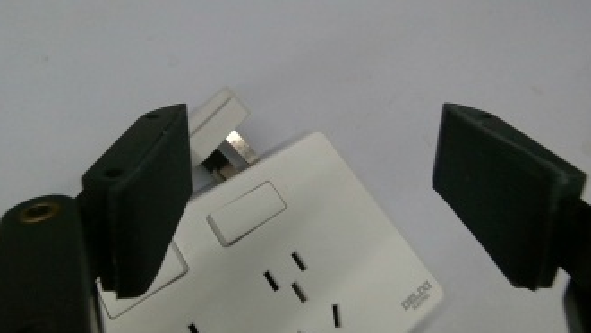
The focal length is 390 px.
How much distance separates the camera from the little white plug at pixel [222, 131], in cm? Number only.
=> 16.1
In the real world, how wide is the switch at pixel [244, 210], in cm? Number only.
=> 1.3
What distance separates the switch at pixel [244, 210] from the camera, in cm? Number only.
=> 15.3
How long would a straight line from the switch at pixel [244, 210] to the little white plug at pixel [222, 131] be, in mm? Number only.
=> 33
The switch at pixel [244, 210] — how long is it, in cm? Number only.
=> 2.9
